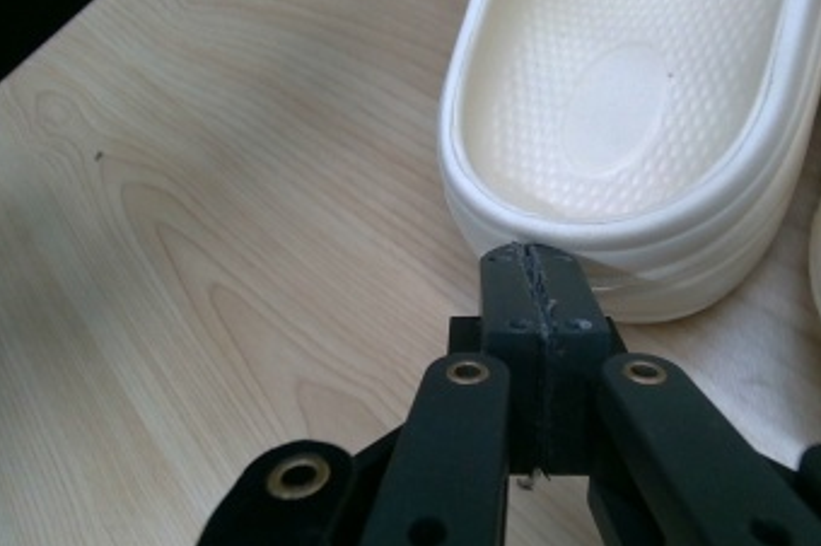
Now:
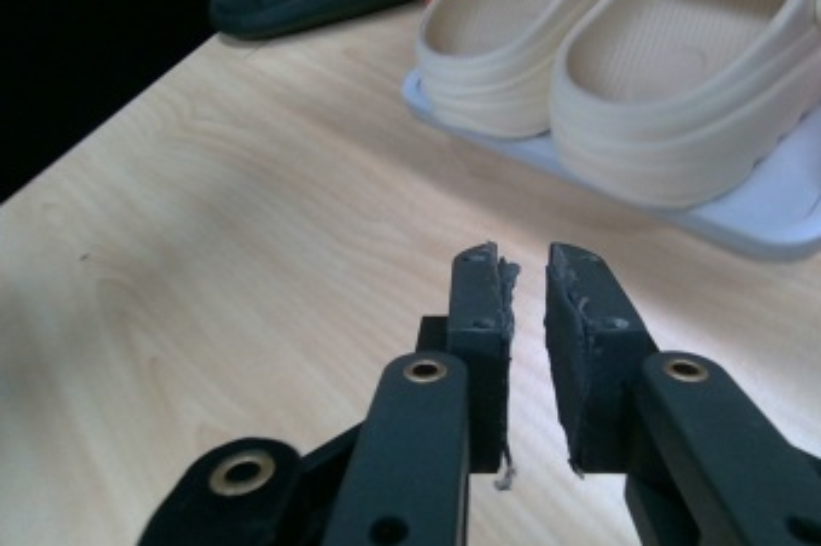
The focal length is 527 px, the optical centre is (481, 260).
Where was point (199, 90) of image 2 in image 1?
out of view
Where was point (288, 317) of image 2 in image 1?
[409, 223]
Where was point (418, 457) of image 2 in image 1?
on the gripper
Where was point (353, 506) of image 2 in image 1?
on the gripper
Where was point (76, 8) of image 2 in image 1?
out of view
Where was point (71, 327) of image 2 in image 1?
[92, 245]
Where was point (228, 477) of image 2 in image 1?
on the gripper
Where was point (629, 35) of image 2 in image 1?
out of view
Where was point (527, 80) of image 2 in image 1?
out of view
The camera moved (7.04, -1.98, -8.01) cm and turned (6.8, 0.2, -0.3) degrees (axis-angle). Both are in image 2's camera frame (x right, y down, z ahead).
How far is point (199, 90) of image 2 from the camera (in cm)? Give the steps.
Same point in image 1: out of view, so can't triangulate
Depth by eye ~ 41.4 cm
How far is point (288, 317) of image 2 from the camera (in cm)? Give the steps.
Same point in image 1: (409, 223)
Lens distortion: small
With the camera's turn undone = (409, 223) rotated by (-6.8, -0.2, 0.3) degrees = (407, 285)
Shift in x = 407 - 288 = 119 px
Pixels from centre = 407 - 481 = -74 px
Depth = (focal length * move right - pixels from centre * move ahead) / shift = (527 * 7.04 - (-74) * (-8.01)) / 119 = (3710.08 - 592.74) / 119 = 3117.34 / 119 = 26.2 cm
